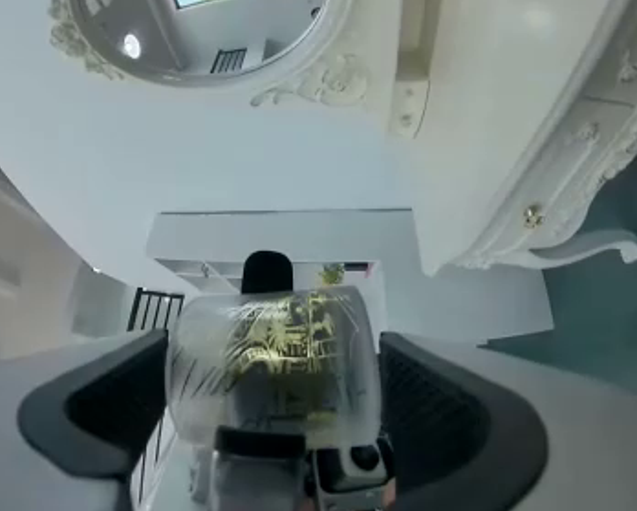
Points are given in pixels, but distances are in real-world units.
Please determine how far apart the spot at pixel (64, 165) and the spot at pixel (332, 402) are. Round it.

Somewhere around 149cm.

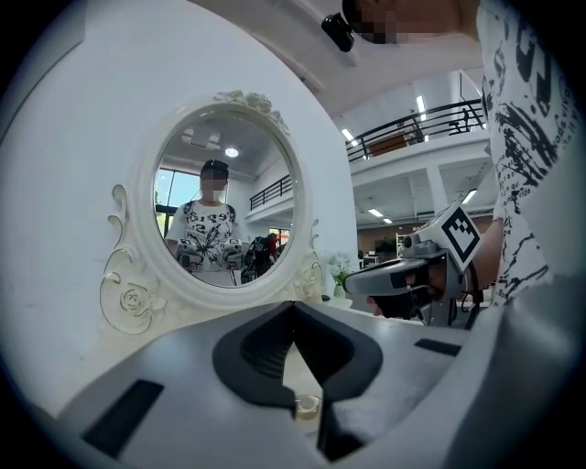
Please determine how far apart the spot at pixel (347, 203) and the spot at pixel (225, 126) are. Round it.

Somewhere around 82cm.

